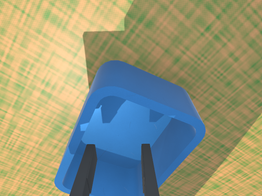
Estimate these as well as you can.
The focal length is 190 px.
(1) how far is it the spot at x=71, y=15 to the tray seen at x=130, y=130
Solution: 9.7 cm
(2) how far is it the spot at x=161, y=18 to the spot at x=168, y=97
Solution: 4.9 cm
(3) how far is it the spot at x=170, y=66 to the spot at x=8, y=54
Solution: 11.0 cm
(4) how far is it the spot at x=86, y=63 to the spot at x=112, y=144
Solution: 7.7 cm
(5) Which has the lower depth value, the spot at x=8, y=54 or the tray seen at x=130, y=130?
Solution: the spot at x=8, y=54
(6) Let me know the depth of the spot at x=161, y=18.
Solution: 11.8 cm
